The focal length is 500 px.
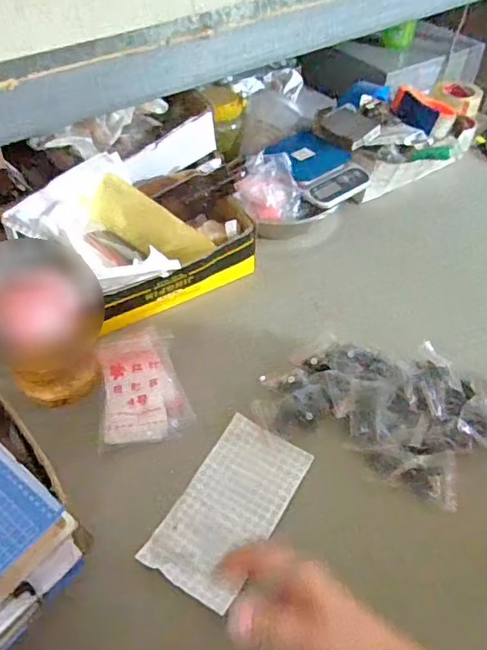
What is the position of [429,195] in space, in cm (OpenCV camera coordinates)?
(50.6, -35.1, 138.6)

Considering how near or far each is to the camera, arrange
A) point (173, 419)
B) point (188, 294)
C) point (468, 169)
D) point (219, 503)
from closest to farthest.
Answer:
point (219, 503)
point (173, 419)
point (188, 294)
point (468, 169)

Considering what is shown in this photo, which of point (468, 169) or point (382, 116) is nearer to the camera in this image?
point (382, 116)

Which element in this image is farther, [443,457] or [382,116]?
[382,116]

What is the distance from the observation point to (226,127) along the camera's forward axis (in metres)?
1.11

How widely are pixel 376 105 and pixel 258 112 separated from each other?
10.36 inches

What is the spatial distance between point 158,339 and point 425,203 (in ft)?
3.07

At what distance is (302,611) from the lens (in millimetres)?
355

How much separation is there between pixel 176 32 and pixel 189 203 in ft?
0.97

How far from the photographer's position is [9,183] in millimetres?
949

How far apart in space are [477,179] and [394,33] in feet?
1.68

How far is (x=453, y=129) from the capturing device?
112.9 centimetres

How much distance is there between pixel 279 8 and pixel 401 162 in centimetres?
36.9

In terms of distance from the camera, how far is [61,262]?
2.469 feet

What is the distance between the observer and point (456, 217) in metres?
1.39

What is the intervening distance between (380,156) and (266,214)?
27.7cm

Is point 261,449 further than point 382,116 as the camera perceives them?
No

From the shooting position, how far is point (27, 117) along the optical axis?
0.89 metres

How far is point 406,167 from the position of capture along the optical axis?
1053 millimetres

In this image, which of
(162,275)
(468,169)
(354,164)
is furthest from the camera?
(468,169)

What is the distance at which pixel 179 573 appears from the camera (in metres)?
0.58

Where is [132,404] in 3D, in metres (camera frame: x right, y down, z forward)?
(-0.163, 0.117, 0.728)

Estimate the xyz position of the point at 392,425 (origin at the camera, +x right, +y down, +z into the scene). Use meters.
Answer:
(0.207, 0.141, 0.698)
